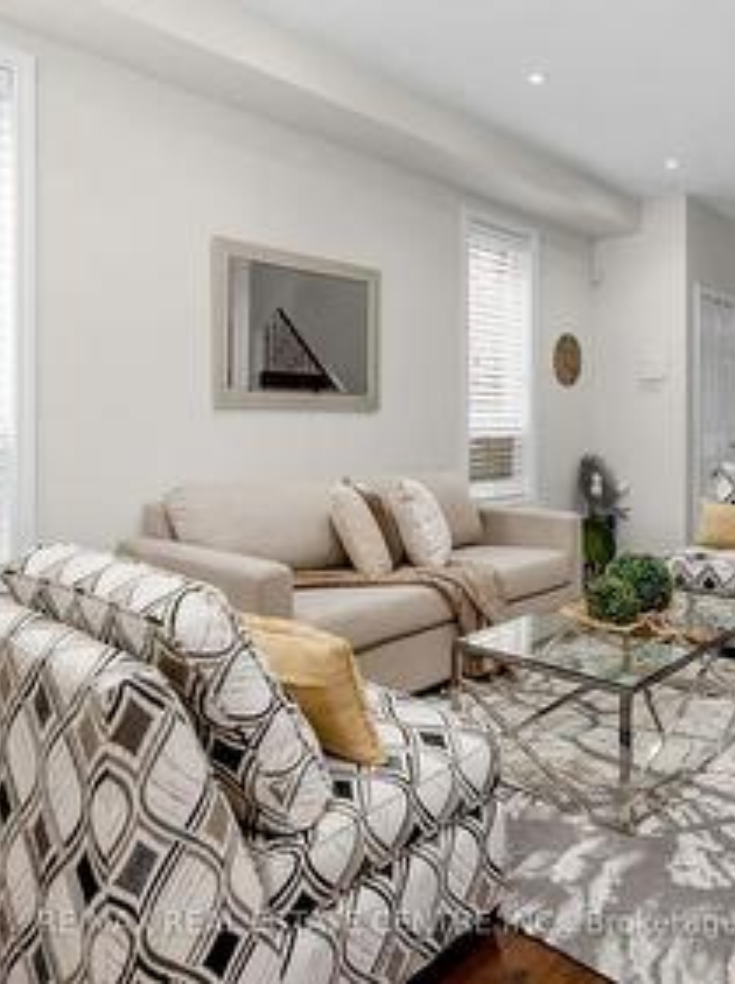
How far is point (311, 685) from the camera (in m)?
1.607
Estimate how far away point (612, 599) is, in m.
2.799
